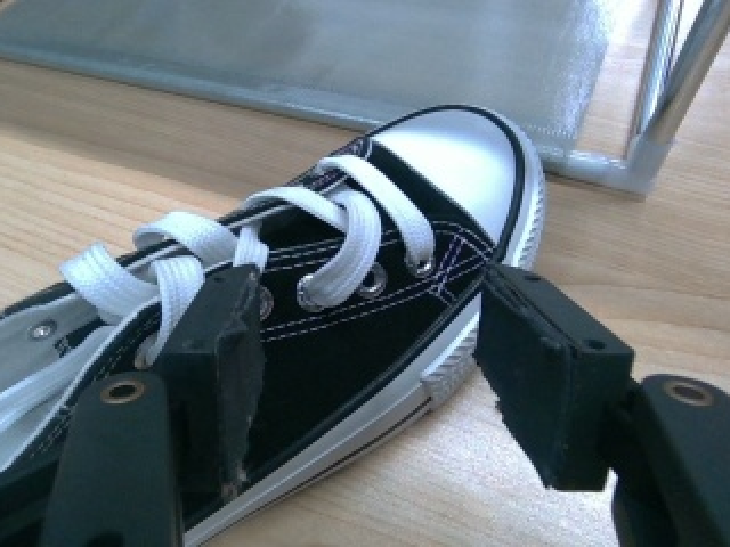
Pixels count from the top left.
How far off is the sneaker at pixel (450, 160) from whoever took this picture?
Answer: Roughly 0.169 metres.
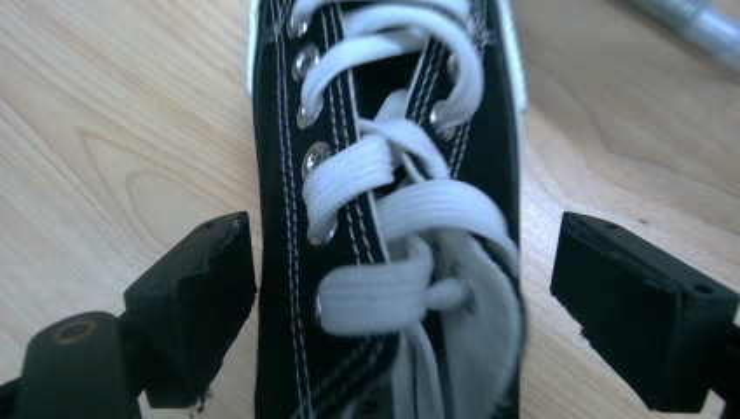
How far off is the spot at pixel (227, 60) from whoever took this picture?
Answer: Roughly 0.159 metres.
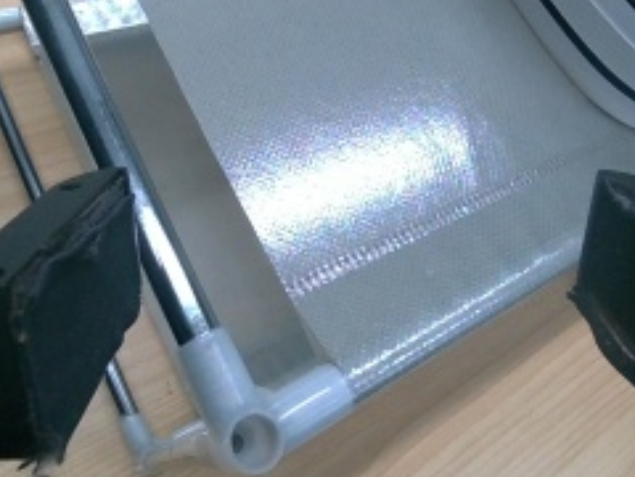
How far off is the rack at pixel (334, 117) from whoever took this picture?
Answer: Roughly 0.151 metres.
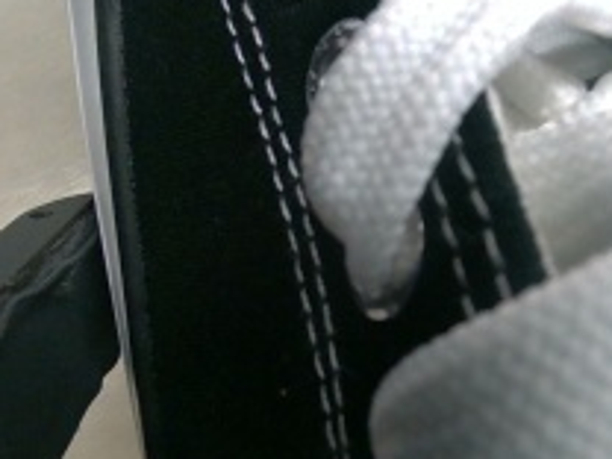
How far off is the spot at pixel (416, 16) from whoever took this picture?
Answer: Roughly 0.057 metres.
